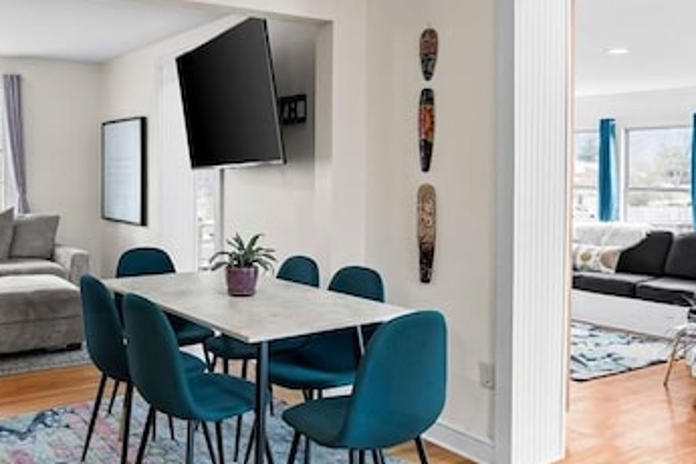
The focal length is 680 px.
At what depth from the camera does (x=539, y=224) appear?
326cm

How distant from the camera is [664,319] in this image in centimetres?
608

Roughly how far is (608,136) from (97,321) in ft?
25.8

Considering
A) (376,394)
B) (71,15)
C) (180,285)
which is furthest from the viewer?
(71,15)

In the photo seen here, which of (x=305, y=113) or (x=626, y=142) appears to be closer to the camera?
(x=305, y=113)

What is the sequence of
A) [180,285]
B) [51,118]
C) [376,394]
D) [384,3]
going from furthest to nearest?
[51,118]
[384,3]
[180,285]
[376,394]

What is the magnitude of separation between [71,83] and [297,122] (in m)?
3.77

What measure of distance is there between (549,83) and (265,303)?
5.43ft

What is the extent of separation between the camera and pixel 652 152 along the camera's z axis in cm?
893

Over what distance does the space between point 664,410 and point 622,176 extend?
5453 millimetres

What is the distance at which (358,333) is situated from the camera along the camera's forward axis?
8.96 feet

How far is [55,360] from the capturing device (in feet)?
15.1

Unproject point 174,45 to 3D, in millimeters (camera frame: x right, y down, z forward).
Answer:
(-1425, -1536, 5350)

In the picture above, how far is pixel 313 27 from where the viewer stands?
3.87 metres

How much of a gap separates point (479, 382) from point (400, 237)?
2.70ft

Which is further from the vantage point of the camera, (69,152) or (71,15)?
(69,152)

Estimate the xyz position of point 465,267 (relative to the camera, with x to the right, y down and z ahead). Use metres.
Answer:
(0.54, 0.16, 3.37)

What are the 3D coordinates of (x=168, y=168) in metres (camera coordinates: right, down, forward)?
(-1.53, -0.54, 5.59)

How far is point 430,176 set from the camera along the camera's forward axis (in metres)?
3.51

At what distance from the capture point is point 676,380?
495 cm

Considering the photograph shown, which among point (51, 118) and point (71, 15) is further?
point (51, 118)

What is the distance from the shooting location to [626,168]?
917cm

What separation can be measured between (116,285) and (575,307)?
16.0 feet
